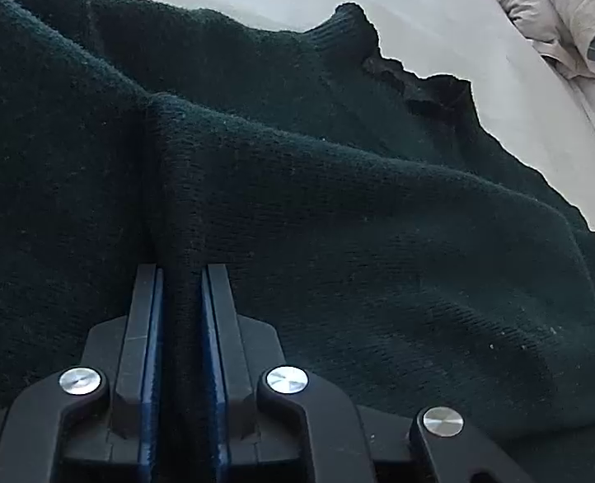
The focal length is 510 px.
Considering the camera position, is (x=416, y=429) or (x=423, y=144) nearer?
(x=416, y=429)

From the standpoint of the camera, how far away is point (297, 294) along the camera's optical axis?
0.152 metres

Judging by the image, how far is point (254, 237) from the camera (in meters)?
0.144

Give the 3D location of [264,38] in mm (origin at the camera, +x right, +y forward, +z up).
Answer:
(-13, 214, 90)

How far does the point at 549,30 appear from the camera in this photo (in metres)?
0.899

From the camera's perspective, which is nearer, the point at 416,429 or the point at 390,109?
the point at 416,429

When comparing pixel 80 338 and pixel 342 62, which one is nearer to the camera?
pixel 80 338

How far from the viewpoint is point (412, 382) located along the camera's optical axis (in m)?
0.165

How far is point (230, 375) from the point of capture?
83 mm

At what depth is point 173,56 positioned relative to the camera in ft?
0.571

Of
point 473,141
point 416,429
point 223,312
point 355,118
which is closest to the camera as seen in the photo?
point 416,429

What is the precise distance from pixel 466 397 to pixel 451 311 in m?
0.034

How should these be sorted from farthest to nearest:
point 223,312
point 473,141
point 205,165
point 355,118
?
point 473,141 > point 355,118 > point 205,165 > point 223,312

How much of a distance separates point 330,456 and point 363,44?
0.809ft

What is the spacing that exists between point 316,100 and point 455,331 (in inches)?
4.59

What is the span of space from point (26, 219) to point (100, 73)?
0.046 metres

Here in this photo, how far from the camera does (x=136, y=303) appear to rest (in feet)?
0.332

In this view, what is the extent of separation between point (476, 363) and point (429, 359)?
0.029 metres

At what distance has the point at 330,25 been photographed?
0.259 meters

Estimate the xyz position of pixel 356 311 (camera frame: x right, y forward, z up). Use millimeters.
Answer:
(20, 164, -23)

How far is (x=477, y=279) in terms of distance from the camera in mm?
216

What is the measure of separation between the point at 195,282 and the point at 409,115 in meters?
0.198

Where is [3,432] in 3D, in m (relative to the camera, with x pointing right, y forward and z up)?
(-0.039, 0.060, -0.029)
